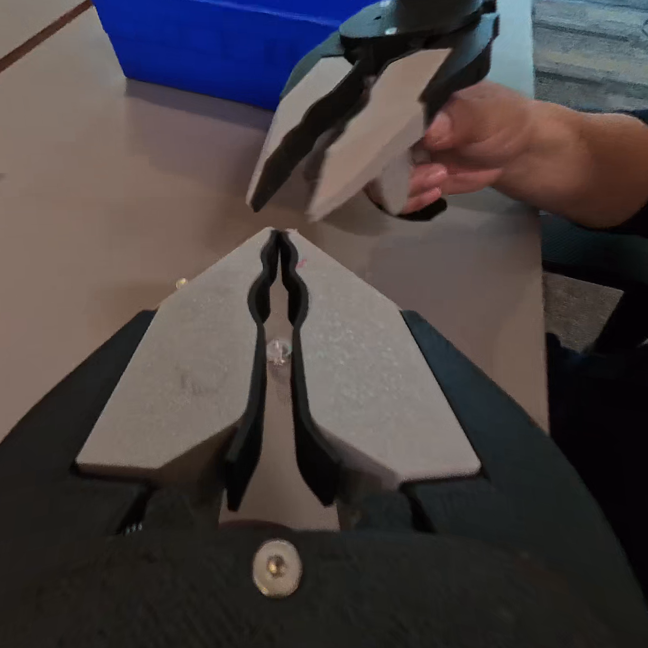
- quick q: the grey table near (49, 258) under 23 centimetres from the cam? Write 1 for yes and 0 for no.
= 0
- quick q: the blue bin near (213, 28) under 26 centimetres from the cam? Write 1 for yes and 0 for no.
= 0
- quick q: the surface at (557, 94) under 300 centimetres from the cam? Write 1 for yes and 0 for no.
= 1
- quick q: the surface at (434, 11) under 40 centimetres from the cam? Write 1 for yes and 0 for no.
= 1
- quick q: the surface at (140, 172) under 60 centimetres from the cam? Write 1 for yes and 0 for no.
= 1
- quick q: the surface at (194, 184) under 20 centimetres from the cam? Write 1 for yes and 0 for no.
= 0
